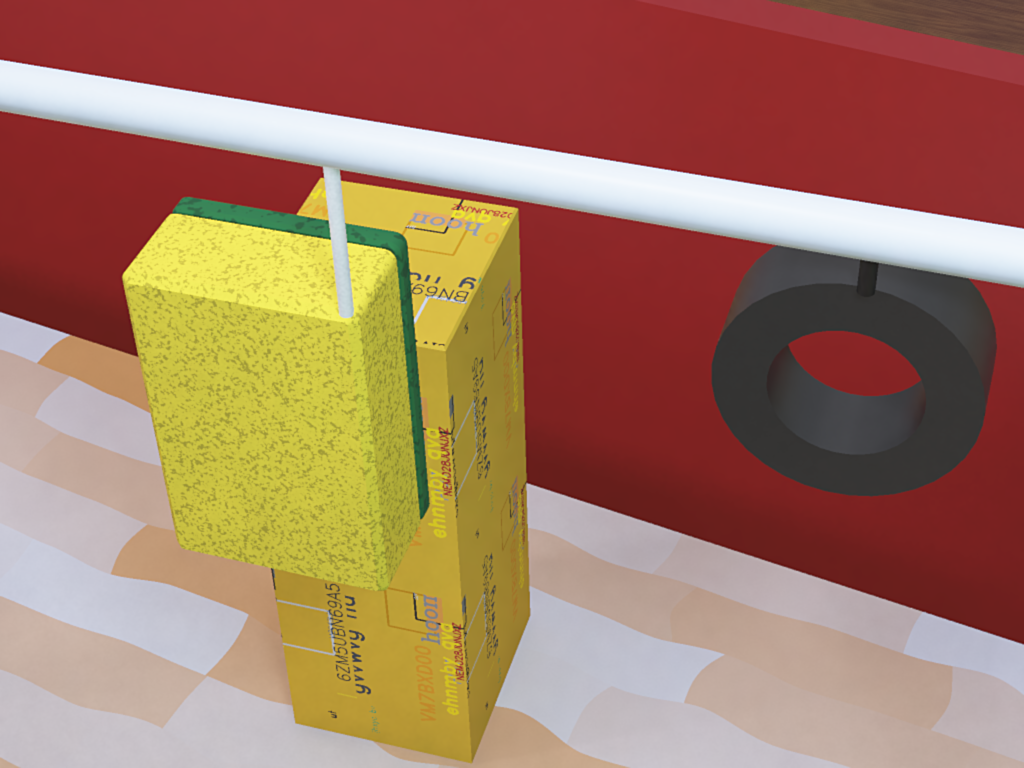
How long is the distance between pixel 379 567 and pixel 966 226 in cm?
17.8

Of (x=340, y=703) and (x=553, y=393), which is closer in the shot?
(x=340, y=703)

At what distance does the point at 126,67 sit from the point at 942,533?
0.421m

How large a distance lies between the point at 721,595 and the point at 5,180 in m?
0.448

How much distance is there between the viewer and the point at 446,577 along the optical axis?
613mm

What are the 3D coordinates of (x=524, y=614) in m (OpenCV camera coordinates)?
(0.005, 0.086, 0.715)

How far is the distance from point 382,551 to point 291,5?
405 mm

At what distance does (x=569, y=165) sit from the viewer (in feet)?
1.205

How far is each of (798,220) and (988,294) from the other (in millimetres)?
400

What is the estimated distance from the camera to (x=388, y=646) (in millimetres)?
645

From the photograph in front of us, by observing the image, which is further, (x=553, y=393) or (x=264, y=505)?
(x=553, y=393)

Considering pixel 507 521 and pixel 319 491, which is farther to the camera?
pixel 507 521

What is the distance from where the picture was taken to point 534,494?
0.777 meters

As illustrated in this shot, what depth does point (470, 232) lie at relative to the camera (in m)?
0.592

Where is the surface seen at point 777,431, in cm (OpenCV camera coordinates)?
(5.5, 1.0, 39.5)

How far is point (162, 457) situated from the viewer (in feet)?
1.511

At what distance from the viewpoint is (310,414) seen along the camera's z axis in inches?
17.11

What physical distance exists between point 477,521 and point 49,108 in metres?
0.260

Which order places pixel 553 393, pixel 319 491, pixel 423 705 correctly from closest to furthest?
pixel 319 491 < pixel 423 705 < pixel 553 393

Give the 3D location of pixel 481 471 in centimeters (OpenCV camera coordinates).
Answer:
(-1.0, 2.8, 61.5)

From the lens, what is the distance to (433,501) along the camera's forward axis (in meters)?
0.592

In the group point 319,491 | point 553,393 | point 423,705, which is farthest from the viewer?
point 553,393

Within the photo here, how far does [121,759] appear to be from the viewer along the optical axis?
679mm
